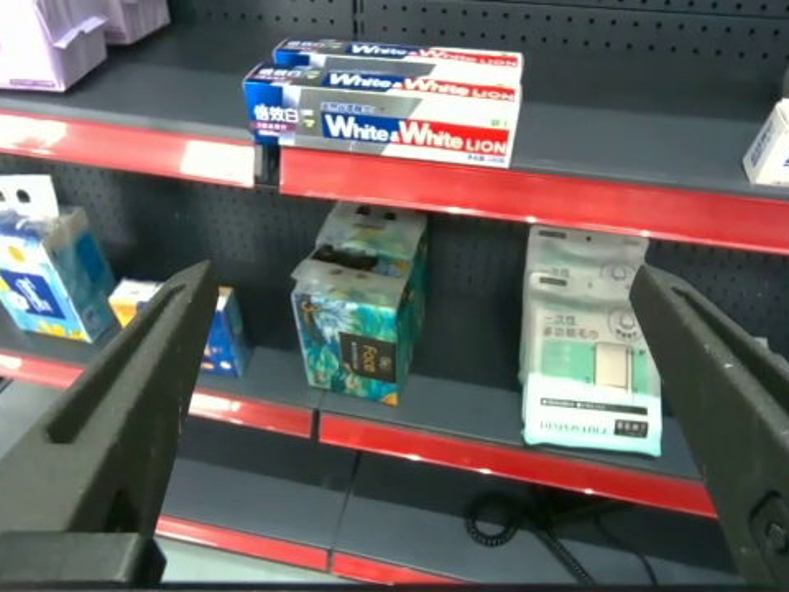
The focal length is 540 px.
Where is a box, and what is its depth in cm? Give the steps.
Pixel: (38, 255)
Endpoints: (13, 211), (94, 340)
Apparent size = √((94 - 13)² + (340 - 211)²) = 152 px
Physical size ≈ 20.2 cm
Distance from the camera = focal length · physical size / apparent size = 540 · 20.2 / 152 = 71.8 cm
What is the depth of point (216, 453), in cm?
105.8
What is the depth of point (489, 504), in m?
1.001
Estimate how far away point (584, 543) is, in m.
0.976
